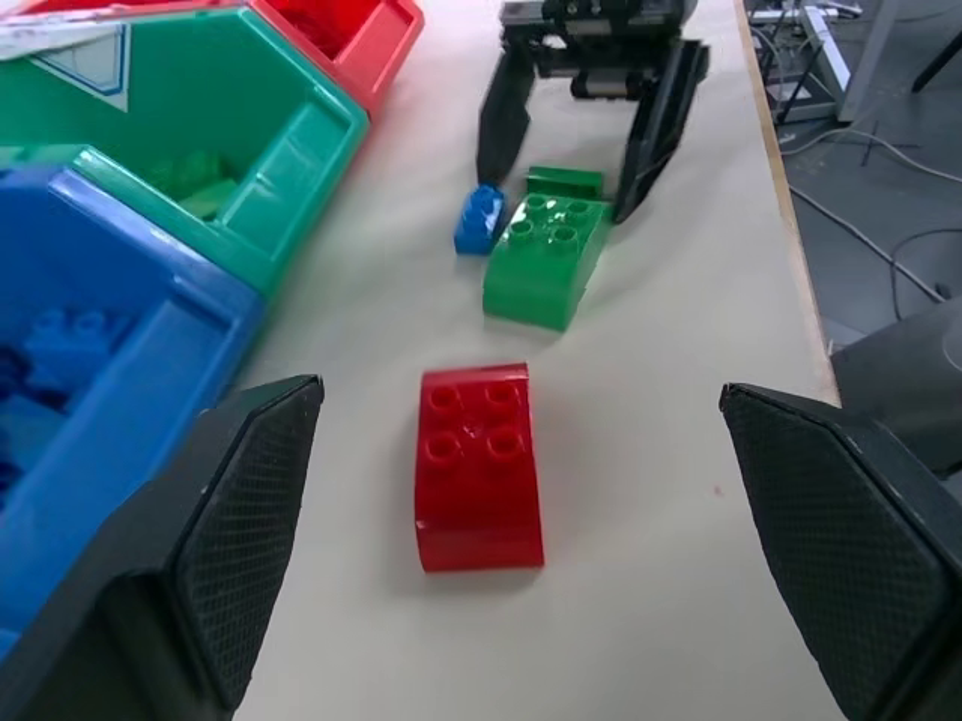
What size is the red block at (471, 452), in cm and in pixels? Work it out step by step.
Physical span ≈ 5.6 cm
Endpoints: (465, 370), (481, 569)
Span in the image = √((481 - 465)² + (569 - 370)²) = 200 px
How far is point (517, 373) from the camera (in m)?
0.173
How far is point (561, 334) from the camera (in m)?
0.211
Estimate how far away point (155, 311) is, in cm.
16.9
